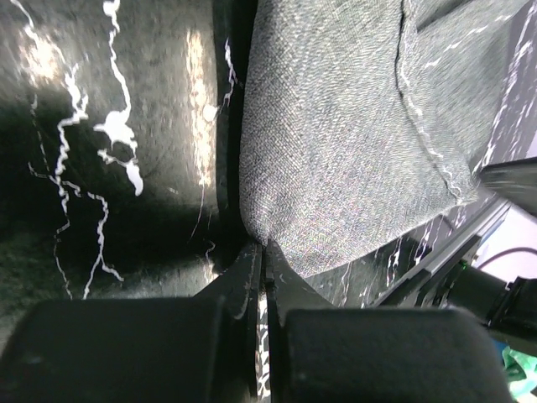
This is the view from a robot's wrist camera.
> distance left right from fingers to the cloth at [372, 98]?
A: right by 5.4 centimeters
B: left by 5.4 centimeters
A
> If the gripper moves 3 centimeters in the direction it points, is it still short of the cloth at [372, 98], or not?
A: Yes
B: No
A
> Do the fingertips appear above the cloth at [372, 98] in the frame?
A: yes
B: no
B
